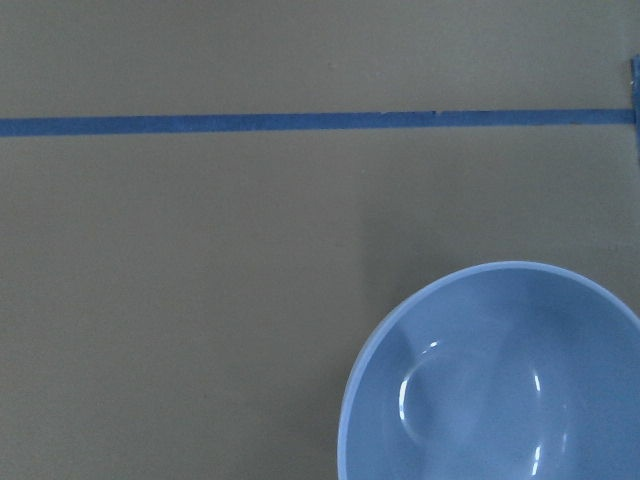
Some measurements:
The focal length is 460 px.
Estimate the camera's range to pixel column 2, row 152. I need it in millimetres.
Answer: Approx. 242 mm.
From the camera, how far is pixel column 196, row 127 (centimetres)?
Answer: Approx. 25.4 cm.
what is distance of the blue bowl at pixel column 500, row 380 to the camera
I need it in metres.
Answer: Approx. 0.246 m.
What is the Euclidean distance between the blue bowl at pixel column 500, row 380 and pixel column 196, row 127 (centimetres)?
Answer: Approx. 21.3 cm.
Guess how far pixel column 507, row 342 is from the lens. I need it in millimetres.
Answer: Approx. 246 mm.
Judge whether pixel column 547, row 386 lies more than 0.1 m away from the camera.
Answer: Yep.
